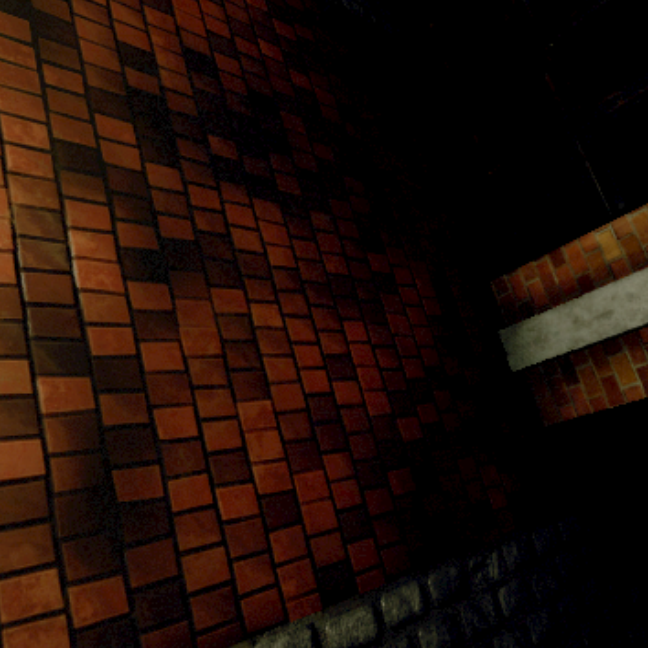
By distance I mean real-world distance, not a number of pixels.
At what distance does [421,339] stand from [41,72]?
232 cm

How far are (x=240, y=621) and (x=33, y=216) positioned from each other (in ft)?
5.23

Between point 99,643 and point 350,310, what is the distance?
6.47ft

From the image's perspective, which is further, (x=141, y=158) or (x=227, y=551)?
(x=141, y=158)

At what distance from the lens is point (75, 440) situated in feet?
5.79

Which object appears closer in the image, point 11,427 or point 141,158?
point 11,427

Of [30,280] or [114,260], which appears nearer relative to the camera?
[30,280]

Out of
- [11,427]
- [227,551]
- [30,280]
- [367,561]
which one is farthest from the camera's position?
[367,561]

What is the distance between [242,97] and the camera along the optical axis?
10.4ft

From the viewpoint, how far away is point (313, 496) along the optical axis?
2385 mm

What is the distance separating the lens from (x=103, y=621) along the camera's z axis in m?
1.60

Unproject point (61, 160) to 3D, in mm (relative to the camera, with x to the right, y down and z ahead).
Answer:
(-1017, -626, 2175)

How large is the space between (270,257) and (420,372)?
3.59ft

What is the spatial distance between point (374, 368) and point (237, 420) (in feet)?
3.18

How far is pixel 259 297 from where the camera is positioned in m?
2.64

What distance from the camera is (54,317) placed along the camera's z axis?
6.19 feet

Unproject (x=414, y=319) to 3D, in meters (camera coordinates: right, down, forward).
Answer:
(0.49, -0.01, 3.49)

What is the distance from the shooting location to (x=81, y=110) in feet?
7.69

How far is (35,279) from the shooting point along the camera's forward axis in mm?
1894

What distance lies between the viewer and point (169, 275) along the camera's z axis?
2321 mm

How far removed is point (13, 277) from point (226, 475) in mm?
1022

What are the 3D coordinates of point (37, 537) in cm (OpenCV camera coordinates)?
(-84, 62, 156)

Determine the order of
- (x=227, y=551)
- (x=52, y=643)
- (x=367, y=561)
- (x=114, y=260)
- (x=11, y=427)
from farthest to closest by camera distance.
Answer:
(x=367, y=561) → (x=114, y=260) → (x=227, y=551) → (x=11, y=427) → (x=52, y=643)
